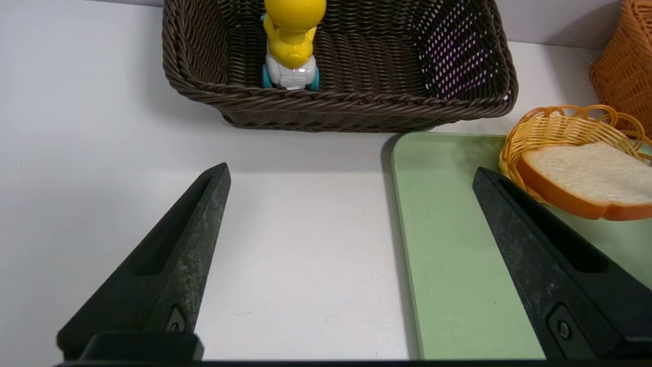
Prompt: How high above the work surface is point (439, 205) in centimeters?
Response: 0.0

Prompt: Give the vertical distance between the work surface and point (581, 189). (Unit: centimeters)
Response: 7.7

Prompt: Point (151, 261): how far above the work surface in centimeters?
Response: 21.8

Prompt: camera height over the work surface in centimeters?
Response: 30.3

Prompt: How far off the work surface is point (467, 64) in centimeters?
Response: 6.8

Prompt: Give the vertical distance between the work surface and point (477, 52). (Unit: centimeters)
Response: 8.1

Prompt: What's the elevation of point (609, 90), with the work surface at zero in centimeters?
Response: 2.0

